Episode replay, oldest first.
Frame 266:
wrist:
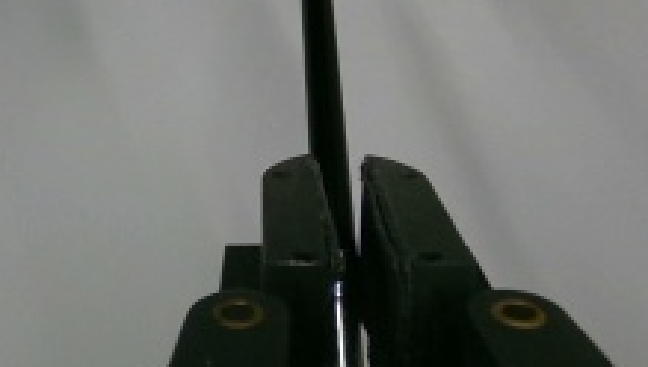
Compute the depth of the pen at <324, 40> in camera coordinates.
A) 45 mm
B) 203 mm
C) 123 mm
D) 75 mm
C) 123 mm
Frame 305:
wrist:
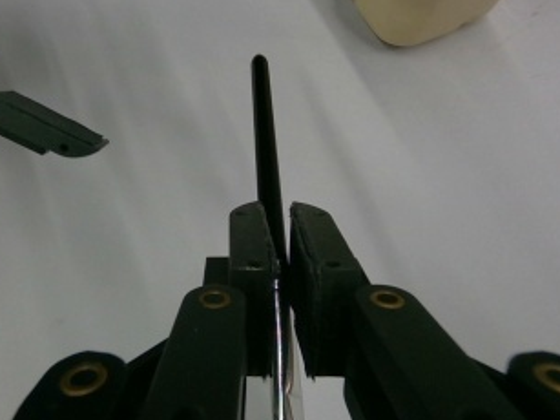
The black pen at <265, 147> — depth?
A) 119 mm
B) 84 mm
A) 119 mm
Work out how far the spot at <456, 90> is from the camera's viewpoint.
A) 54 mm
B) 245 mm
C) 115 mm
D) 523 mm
B) 245 mm
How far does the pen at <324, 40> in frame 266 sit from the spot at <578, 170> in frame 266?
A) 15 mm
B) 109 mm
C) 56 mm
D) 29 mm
B) 109 mm
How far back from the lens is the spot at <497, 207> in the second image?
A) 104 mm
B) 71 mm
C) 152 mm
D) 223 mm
D) 223 mm
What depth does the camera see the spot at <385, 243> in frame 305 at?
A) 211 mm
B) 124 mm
A) 211 mm
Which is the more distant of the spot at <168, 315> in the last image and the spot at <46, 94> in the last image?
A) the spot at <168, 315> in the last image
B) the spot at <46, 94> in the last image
B) the spot at <46, 94> in the last image
